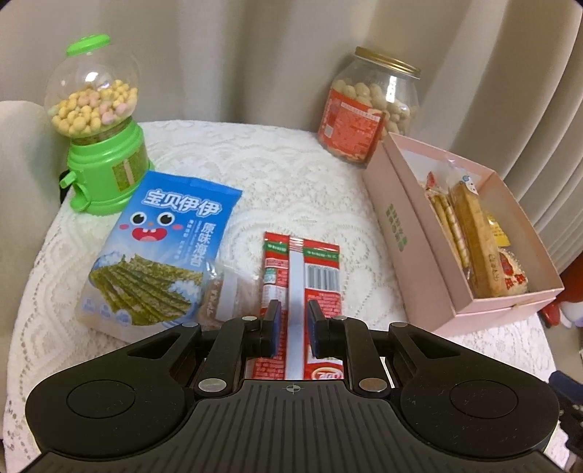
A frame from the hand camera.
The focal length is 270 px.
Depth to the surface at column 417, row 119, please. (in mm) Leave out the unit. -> 356
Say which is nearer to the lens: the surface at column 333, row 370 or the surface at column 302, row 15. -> surface at column 333, row 370
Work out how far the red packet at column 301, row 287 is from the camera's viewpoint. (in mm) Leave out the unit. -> 193
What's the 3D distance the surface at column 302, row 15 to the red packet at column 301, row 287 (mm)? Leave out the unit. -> 297
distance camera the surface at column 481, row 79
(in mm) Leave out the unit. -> 296
